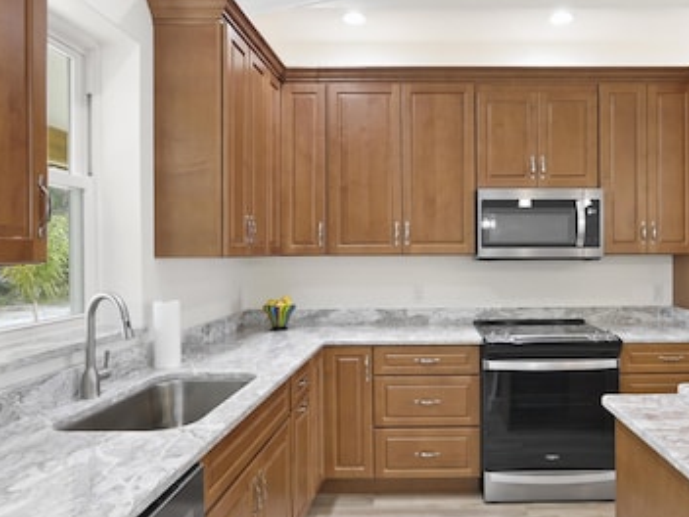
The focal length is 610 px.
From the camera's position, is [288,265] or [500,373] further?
[288,265]

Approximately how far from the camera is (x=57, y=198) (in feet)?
8.37

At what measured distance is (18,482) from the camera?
4.65 ft

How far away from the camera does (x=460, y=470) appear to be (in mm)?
3415

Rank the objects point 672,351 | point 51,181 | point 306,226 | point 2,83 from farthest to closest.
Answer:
point 306,226 → point 672,351 → point 51,181 → point 2,83

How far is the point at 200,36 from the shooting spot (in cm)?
278

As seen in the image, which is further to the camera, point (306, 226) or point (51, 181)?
point (306, 226)

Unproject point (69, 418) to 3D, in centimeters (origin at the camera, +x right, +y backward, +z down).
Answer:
(-81, -195, 48)

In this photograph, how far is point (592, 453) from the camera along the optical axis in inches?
127

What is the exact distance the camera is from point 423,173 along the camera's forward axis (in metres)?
3.78

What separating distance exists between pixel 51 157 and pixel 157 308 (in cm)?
70

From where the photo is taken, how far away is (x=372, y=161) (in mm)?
3828

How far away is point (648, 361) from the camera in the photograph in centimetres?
326

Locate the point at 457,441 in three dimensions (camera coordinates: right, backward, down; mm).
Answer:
(662, -3426, 1058)

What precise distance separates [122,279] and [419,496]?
6.66 ft

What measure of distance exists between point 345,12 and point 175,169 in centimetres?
156

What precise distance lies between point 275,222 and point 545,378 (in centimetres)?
180

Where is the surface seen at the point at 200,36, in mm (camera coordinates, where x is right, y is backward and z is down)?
(-608, -2782, -972)

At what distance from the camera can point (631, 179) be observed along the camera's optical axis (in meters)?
3.59

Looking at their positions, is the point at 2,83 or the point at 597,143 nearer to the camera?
the point at 2,83

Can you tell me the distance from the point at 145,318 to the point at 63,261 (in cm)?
39

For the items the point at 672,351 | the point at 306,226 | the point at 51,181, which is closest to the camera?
the point at 51,181

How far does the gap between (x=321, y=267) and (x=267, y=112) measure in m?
1.18
